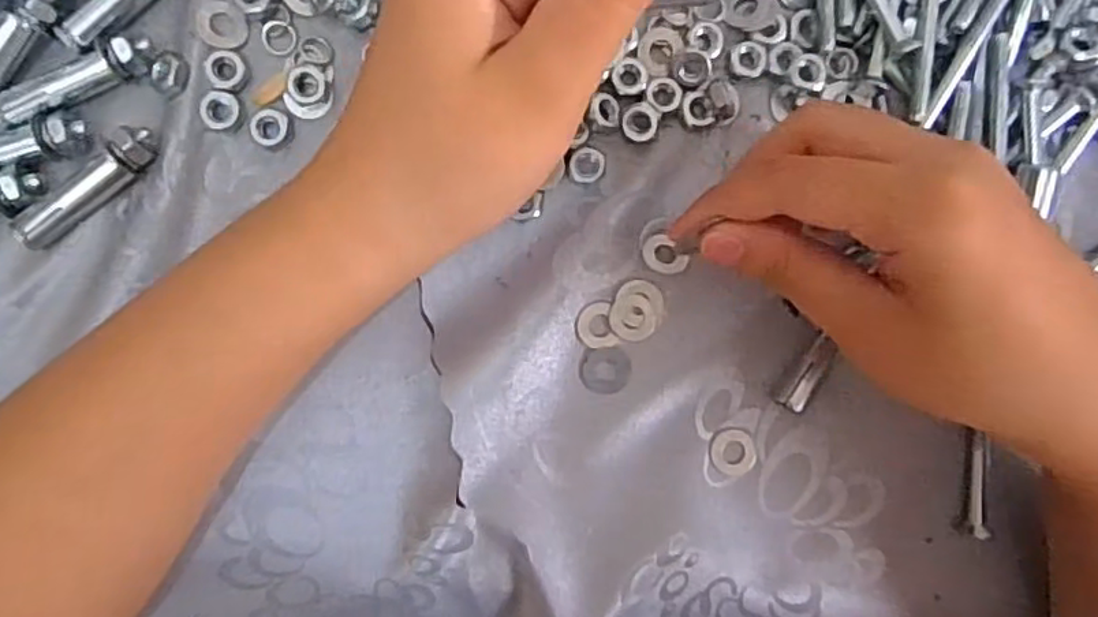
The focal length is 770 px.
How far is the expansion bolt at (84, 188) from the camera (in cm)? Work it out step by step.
Edges: (22, 244), (152, 132)
Actual span ≈ 5.7 cm
Span in the image = √((152 − 22)² + (244 − 132)²) = 172 px
Depth = focal length × actual span / span in the image = 770 × 5.7 / 172 = 25.5 cm
